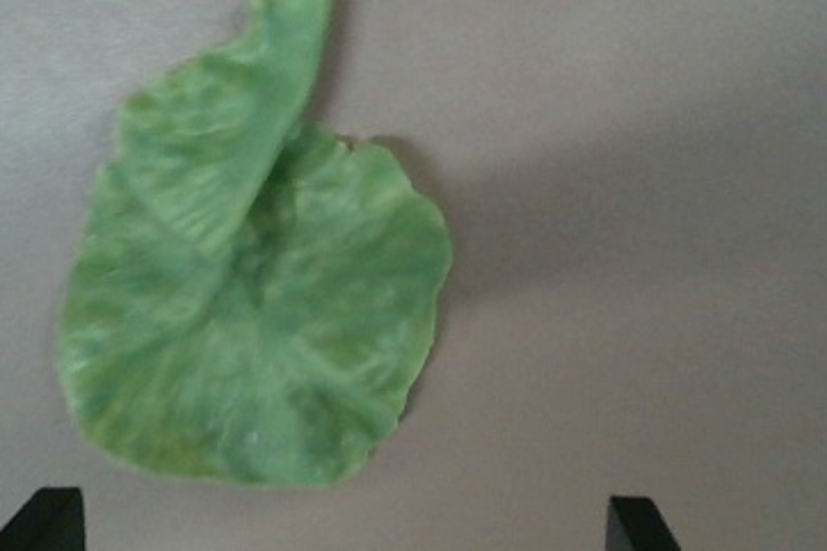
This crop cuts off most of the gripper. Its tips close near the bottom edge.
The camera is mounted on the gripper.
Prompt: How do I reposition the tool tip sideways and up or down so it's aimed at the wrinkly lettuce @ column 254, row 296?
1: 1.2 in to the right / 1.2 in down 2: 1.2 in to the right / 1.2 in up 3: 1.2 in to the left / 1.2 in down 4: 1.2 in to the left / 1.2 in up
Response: 4: 1.2 in to the left / 1.2 in up

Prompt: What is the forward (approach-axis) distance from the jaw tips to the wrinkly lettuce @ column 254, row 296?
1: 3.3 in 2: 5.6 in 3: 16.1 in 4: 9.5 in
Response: 1: 3.3 in

